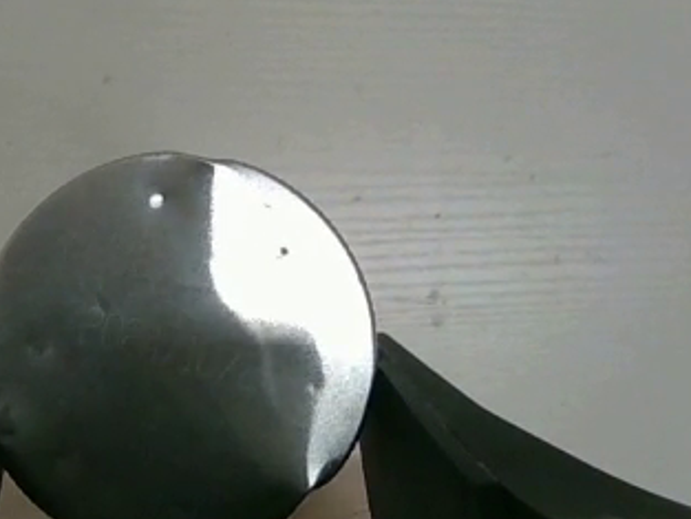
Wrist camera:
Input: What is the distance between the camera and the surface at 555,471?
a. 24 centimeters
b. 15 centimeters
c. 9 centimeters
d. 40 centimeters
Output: c
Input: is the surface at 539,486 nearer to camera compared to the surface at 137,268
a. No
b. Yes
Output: b
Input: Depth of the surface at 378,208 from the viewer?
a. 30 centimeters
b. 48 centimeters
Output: a
